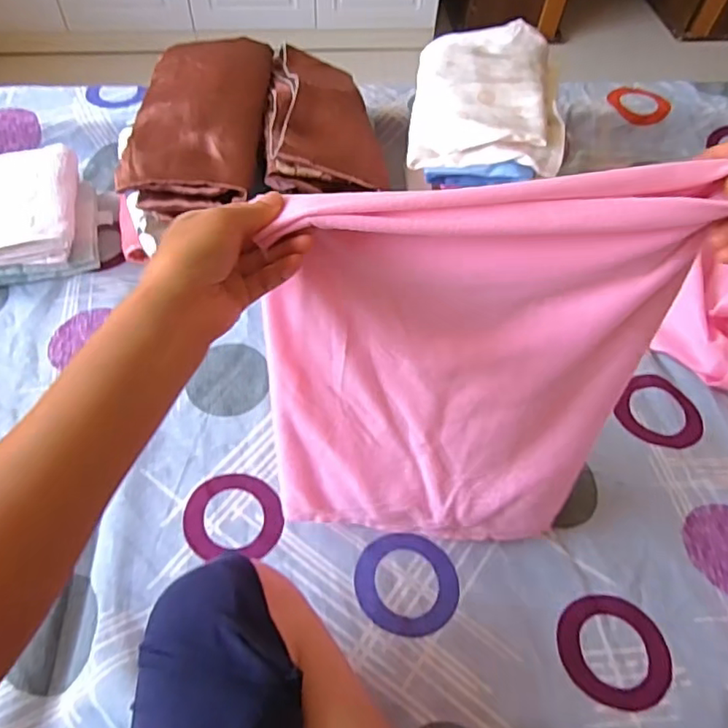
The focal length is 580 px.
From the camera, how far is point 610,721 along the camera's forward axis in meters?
0.54

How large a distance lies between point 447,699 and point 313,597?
0.454 feet

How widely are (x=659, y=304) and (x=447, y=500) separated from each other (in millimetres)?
241

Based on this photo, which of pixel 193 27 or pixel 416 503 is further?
pixel 193 27

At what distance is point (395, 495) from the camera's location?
1.759 ft

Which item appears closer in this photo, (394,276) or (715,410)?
(394,276)

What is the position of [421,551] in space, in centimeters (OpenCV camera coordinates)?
(5.3, 17.1, 58.7)

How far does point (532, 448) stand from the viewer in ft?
1.59

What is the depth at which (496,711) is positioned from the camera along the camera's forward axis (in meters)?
0.54

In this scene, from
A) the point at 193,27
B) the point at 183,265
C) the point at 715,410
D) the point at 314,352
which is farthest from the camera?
the point at 193,27

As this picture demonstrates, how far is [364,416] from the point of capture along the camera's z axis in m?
0.48

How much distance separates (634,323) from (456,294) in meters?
0.13

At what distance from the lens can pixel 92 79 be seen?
5.201 feet

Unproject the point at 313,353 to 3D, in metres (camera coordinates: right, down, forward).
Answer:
(-0.039, -0.012, 0.442)

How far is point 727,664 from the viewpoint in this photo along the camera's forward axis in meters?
0.57

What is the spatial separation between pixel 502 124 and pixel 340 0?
3.823 feet

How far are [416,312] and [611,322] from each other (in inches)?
5.14

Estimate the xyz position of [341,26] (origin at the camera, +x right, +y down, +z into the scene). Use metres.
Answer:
(-0.064, -0.968, 1.536)

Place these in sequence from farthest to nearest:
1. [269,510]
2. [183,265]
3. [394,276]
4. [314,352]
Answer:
1. [269,510]
2. [314,352]
3. [394,276]
4. [183,265]

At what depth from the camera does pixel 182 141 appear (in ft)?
2.01

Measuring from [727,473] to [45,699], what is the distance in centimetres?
68.0

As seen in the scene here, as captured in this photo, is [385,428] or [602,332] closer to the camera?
[602,332]

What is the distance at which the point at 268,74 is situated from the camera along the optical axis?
698 mm
